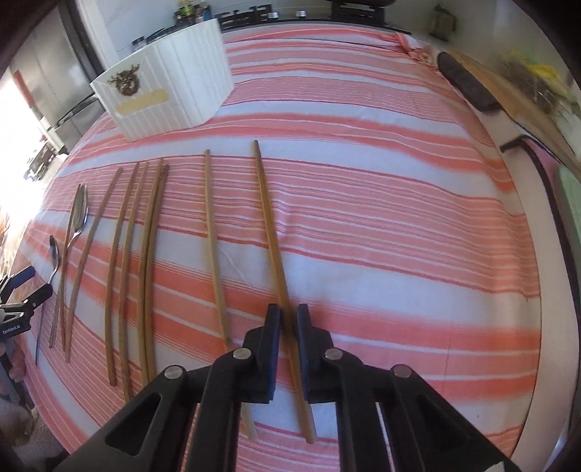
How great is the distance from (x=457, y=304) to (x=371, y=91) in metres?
0.26

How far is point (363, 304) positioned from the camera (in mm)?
122

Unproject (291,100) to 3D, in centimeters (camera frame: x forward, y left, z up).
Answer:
(21.8, -0.5, 17.5)

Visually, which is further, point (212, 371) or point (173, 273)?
point (173, 273)

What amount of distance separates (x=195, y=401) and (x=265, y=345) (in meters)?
0.04

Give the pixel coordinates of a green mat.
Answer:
(570,196)

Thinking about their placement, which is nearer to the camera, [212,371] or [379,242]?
[212,371]

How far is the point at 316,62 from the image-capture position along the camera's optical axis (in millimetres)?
274

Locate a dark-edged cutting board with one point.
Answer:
(472,87)

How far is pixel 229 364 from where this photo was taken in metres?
0.07

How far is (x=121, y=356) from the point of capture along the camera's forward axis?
0.12 m

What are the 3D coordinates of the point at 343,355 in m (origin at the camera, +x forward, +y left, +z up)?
(0.075, -0.021, -0.039)

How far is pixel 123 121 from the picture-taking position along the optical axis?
8.65 inches

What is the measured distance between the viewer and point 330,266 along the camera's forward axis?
0.13 meters

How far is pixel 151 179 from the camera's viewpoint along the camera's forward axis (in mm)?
191

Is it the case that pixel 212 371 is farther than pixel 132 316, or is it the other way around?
pixel 132 316

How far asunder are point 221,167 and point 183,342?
14.4 cm

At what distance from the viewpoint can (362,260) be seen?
0.436ft

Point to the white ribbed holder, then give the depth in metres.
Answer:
(163, 87), 0.178 metres

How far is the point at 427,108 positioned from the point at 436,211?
16.6cm
